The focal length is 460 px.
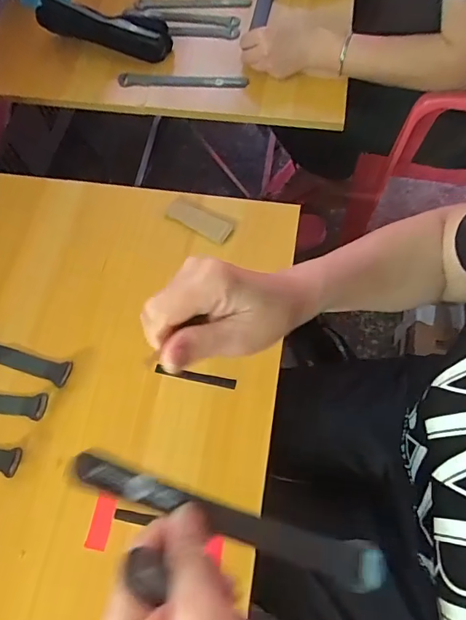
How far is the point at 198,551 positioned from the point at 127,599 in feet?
0.140

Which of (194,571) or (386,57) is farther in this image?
(386,57)

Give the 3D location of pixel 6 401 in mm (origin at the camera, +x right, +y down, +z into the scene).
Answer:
(-231, 94, 465)

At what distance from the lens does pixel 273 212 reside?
565 millimetres

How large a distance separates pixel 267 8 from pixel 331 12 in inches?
6.29

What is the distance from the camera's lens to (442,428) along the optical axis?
0.336 metres

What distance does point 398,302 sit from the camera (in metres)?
0.414

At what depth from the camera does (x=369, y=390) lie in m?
0.529

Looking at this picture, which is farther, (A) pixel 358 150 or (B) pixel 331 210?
(B) pixel 331 210

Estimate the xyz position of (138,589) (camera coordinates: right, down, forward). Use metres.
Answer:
(-0.049, 0.146, 0.237)

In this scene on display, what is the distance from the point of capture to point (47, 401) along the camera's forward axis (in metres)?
0.459

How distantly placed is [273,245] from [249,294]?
0.974 ft

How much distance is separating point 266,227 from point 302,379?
0.628 ft

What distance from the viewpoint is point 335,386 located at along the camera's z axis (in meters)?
0.539

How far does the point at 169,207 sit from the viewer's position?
0.561 meters

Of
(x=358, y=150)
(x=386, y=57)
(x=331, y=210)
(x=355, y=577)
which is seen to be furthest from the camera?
(x=331, y=210)

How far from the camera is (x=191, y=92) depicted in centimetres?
69.6

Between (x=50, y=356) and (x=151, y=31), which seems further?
(x=151, y=31)

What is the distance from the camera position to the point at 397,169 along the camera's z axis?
887mm

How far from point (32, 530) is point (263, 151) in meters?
1.044

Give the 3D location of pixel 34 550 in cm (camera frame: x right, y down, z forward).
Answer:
(-17.8, 21.5, 40.8)

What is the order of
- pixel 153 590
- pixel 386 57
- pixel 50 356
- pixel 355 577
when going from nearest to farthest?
1. pixel 153 590
2. pixel 355 577
3. pixel 50 356
4. pixel 386 57

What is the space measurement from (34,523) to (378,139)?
2.553ft
